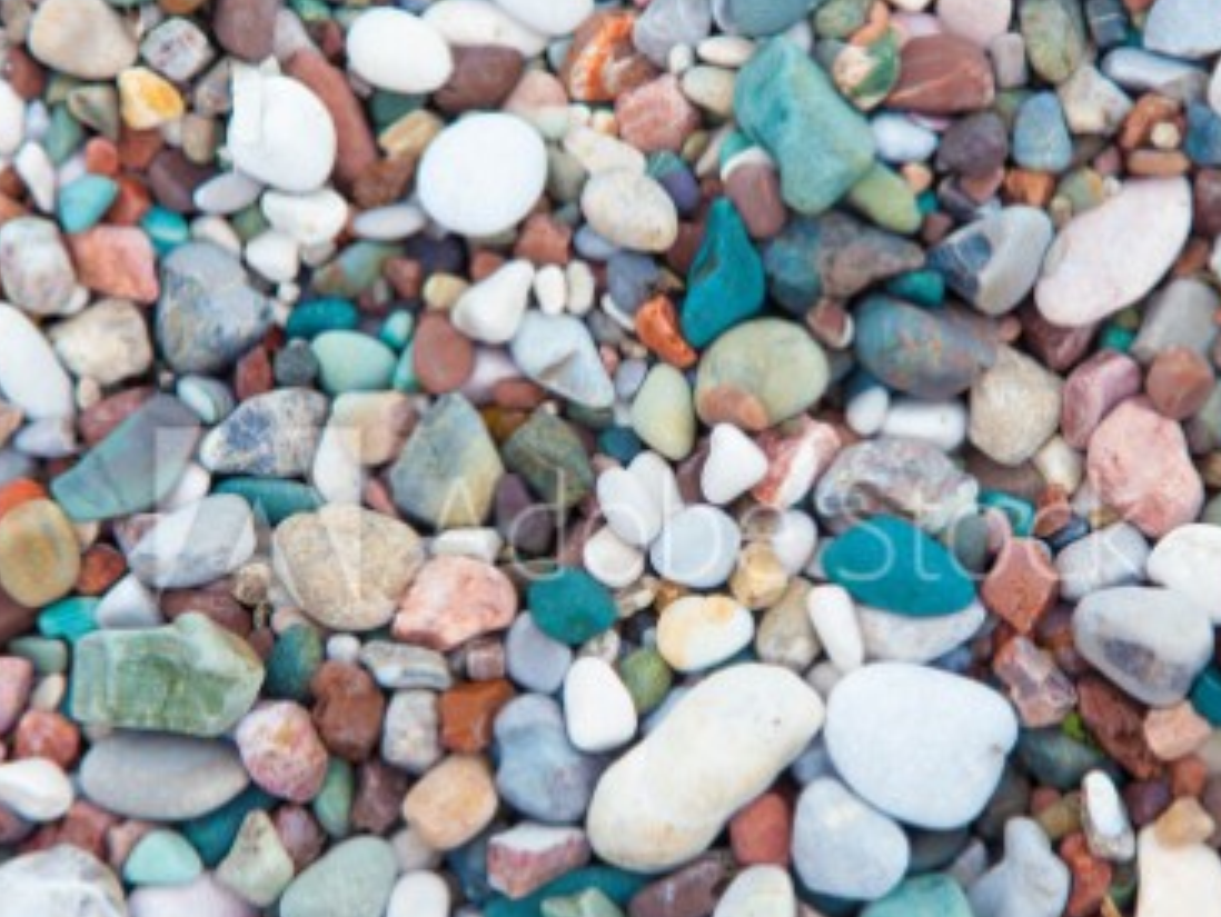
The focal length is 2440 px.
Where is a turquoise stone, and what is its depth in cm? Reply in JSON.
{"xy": [168, 678], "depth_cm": 45.2}
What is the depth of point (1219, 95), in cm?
47.1
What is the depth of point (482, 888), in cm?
46.2
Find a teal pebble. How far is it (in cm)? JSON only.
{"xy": [532, 908], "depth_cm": 45.6}
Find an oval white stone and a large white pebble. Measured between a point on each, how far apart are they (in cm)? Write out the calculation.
Oval white stone: pixel (482, 175), depth ≈ 47.3 cm
Large white pebble: pixel (702, 765), depth ≈ 45.1 cm
Offset in the image plane ≈ 12.0 cm
Depth offset = 47.3 − 45.1 = 2.2 cm
Total distance = √(offset in the image plane² + depth offset²) = √(12.0² + 2.2²) = 12.2 cm
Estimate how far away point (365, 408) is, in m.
0.477
